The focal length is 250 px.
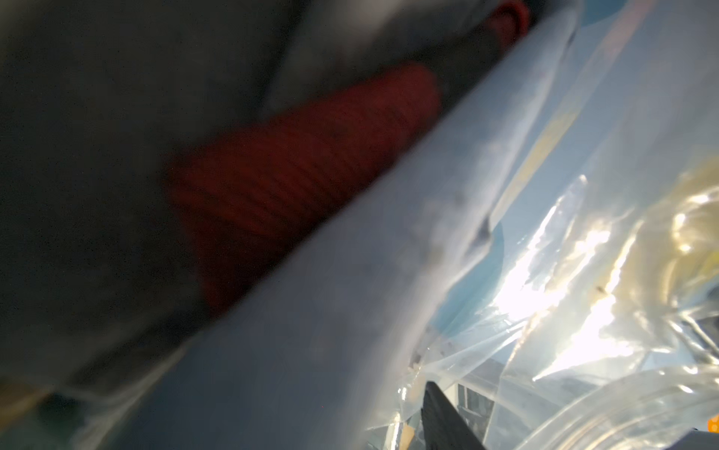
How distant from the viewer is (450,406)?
78mm
